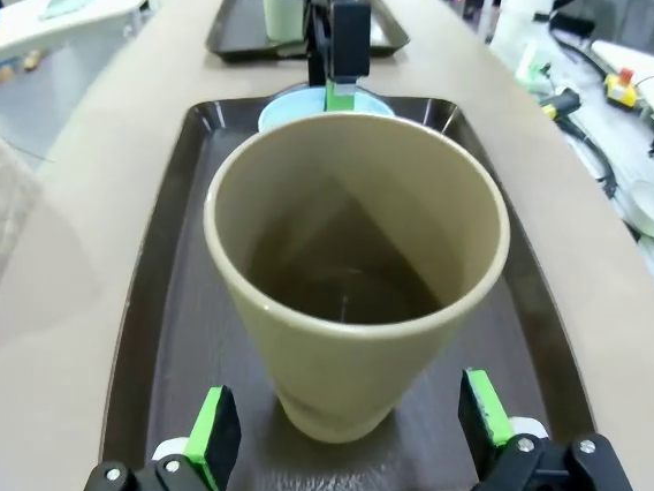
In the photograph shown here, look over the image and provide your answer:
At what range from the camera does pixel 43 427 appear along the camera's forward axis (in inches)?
8.44

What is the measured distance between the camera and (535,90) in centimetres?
80.1

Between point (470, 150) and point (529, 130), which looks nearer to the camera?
point (470, 150)

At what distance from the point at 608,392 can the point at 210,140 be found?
0.422m

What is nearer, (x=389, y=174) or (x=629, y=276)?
(x=389, y=174)

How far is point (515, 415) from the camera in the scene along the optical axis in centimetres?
23.4

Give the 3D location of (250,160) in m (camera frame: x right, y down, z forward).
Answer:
(-0.025, -0.028, 0.134)

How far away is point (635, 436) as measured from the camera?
8.56 inches

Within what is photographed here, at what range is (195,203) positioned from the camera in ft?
1.132

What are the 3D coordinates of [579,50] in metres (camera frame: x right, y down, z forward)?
(0.662, -0.510, 0.866)

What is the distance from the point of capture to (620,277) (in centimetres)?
30.9

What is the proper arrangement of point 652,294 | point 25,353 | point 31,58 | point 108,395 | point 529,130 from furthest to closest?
point 31,58, point 529,130, point 652,294, point 25,353, point 108,395

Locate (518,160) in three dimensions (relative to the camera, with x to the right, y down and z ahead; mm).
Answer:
(204, -90, 407)

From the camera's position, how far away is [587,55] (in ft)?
2.887

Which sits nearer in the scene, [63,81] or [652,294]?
[652,294]

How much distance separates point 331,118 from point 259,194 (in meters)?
0.037

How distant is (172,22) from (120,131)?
366mm

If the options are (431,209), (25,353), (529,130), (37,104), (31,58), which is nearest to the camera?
(431,209)

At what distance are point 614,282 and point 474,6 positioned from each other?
3.245 m

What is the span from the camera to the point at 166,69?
518mm

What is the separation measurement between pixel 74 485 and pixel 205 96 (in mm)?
429

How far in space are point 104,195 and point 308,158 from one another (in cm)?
28.8

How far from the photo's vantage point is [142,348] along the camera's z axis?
24.5 centimetres
